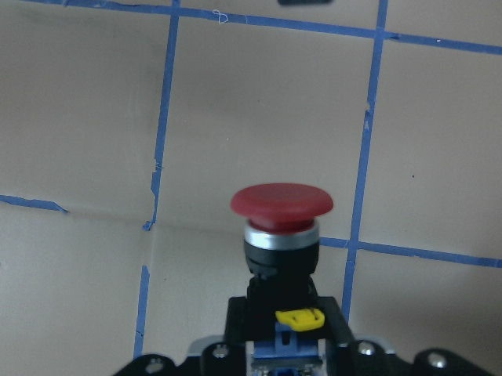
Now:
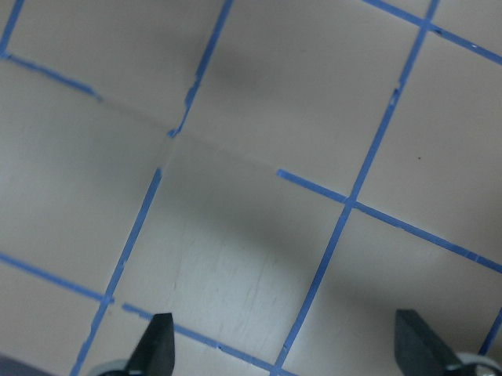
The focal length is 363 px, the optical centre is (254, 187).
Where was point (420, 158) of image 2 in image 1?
[414, 176]
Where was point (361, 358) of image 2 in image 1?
out of view
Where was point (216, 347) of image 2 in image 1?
out of view
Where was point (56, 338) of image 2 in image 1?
out of view
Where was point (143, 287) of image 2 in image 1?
out of view
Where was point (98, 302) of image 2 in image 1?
out of view
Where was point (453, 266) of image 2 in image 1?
[487, 280]
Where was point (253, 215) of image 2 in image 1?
hidden
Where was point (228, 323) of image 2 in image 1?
out of view
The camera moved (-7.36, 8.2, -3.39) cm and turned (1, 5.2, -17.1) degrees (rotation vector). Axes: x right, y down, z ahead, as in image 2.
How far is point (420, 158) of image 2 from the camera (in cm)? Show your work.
Match in image 1: (414, 176)
Lens distortion: small
Corrected for the turn = (414, 176) rotated by (-1, -5.2, 17.1) degrees = (372, 224)
Parallax in y = 224 - 158 = 66 px
Pixels from centre = 224 - 187 = 37 px
Depth = (focal length * move down - pixels from centre * move ahead) / parallax = (363 * 8.2 - 37 * (-3.39)) / 66 = (2976.6 - (-125.43)) / 66 = 3102.03 / 66 = 47.0 cm
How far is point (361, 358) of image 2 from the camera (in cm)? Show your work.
Match in image 1: out of view, so can't triangulate
Depth by eye ≈ 48.3 cm
